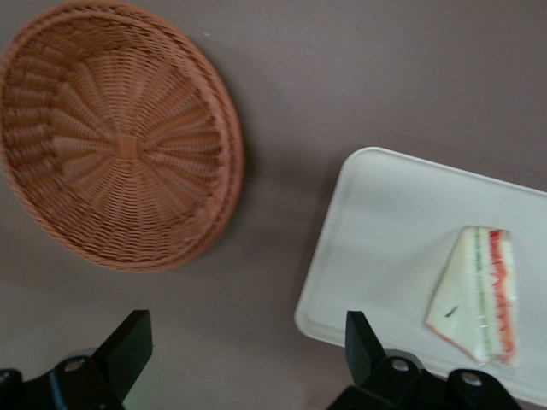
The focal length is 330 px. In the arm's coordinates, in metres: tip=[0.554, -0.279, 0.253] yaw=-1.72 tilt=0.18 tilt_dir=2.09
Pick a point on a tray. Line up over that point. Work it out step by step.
Tray: pixel (385, 231)
Going straight down, the gripper lands at: (294, 196)
Error right in the picture ≈ 0.110 m
Error up in the picture ≈ -0.040 m
Picture right, in the arm's axes = (cos(yaw), sin(yaw)) = (cos(-1.72), sin(-1.72)) = (-0.149, -0.989)
Picture up, in the arm's axes = (-sin(yaw), cos(yaw)) = (0.989, -0.149)
Move = error right × picture right + error up × picture up = 0.110 × (-0.149, -0.989) + (-0.040) × (0.989, -0.149) = (-0.056, -0.103) m
Goal = tip + move = (0.554, -0.279) + (-0.056, -0.103) = (0.498, -0.382) m
Distance to move = √((-0.056)² + (-0.103)²) = 0.117 m
Lined up to begin with (within 0.02 m)? 0.117 ≥ 0.02, so no
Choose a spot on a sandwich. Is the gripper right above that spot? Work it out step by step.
Sandwich: pixel (479, 290)
Going straight down, the gripper lands at: (294, 196)
Error right in the picture ≈ 0.220 m
Error up in the picture ≈ -0.106 m
Picture right, in the arm's axes = (cos(yaw), sin(yaw)) = (cos(-1.72), sin(-1.72)) = (-0.149, -0.989)
Picture up, in the arm's axes = (-sin(yaw), cos(yaw)) = (0.989, -0.149)
Move = error right × picture right + error up × picture up = 0.220 × (-0.149, -0.989) + (-0.106) × (0.989, -0.149) = (-0.138, -0.202) m
Goal = tip + move = (0.554, -0.279) + (-0.138, -0.202) = (0.416, -0.481) m
Distance to move = √((-0.138)² + (-0.202)²) = 0.245 m
Lined up (within 0.02 m)? 0.245 ≥ 0.02, so no
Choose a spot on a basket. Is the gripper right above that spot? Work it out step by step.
Basket: pixel (120, 137)
Going straight down, the gripper lands at: (294, 196)
Error right in the picture ≈ -0.207 m
Error up in the picture ≈ 0.072 m
Picture right, in the arm's axes = (cos(yaw), sin(yaw)) = (cos(-1.72), sin(-1.72)) = (-0.149, -0.989)
Picture up, in the arm's axes = (-sin(yaw), cos(yaw)) = (0.989, -0.149)
Move = error right × picture right + error up × picture up = -0.207 × (-0.149, -0.989) + 0.072 × (0.989, -0.149) = (0.102, 0.194) m
Goal = tip + move = (0.554, -0.279) + (0.102, 0.194) = (0.656, -0.085) m
Distance to move = √(0.102² + 0.194²) = 0.219 m
Lined up (within 0.02 m)? 0.219 ≥ 0.02, so no
